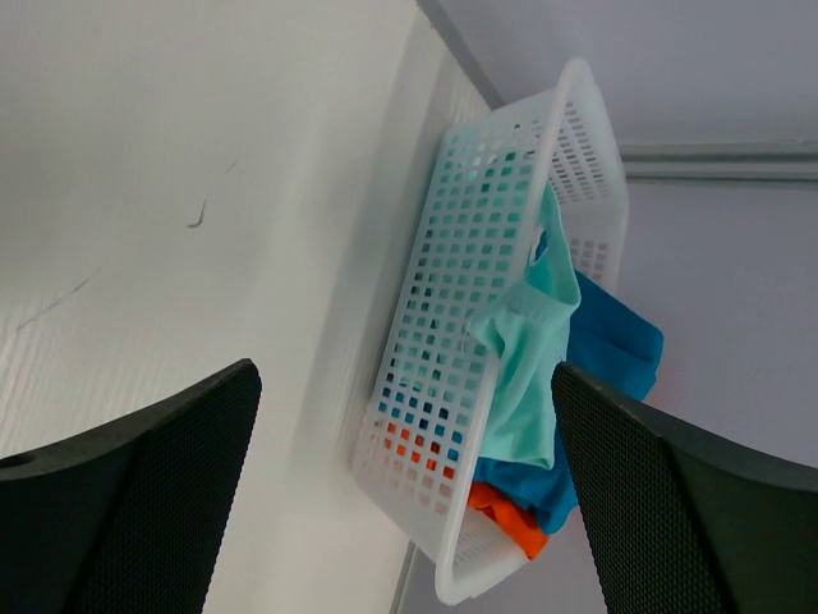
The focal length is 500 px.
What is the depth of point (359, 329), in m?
0.34
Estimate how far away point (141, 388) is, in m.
0.23
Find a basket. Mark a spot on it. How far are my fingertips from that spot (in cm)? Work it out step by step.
Where the fingertips would meet: pixel (401, 367), depth ≈ 14.9 cm
Basket: pixel (424, 421), depth ≈ 31.6 cm
Ahead = object depth − fingertip depth = 31.6 − 14.9 = 16.7 cm
Right of the fingertips ≈ 1.2 cm
Down from the fingertips ≈ 5.4 cm
Total distance = √(ahead² + right² + down²) = √(16.7² + 1.2² + 5.4²) = 17.6 cm
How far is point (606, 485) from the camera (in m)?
0.11
